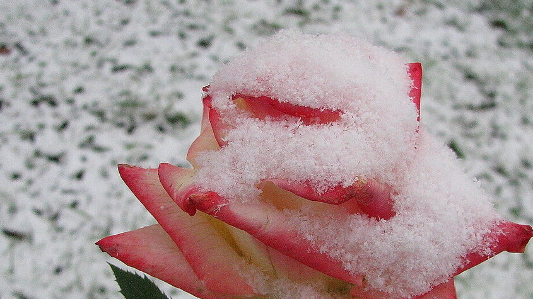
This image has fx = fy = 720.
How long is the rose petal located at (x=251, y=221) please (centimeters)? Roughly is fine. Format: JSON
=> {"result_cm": 4}
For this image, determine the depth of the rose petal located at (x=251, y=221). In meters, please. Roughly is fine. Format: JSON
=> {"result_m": 0.13}
